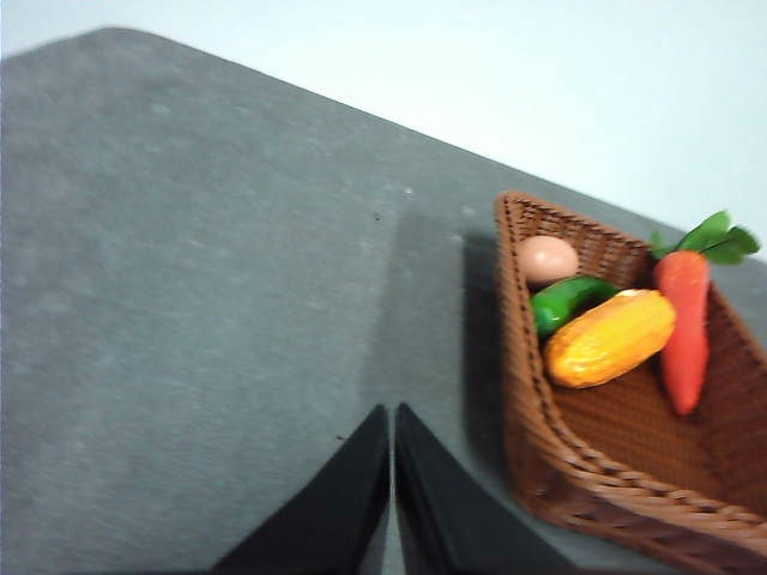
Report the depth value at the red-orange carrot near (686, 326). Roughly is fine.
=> about 0.40 m
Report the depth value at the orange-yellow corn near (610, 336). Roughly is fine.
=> about 0.34 m
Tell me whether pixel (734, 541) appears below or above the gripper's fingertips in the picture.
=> below
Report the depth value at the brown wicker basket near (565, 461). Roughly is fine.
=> about 0.22 m
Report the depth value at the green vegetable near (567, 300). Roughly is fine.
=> about 0.39 m
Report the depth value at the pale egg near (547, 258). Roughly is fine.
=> about 0.43 m
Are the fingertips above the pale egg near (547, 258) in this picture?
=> no
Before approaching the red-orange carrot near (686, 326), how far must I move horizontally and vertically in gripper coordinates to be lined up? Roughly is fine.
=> right: 0.21 m and down: 0.10 m
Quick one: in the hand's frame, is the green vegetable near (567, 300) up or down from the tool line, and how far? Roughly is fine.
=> down: 0.07 m
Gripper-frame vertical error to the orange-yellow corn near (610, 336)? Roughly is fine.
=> down: 0.08 m
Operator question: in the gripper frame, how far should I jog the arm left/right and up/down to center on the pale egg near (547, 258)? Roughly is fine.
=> right: 0.12 m and down: 0.06 m
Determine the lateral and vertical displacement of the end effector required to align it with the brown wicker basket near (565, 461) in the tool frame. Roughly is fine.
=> right: 0.07 m and down: 0.07 m
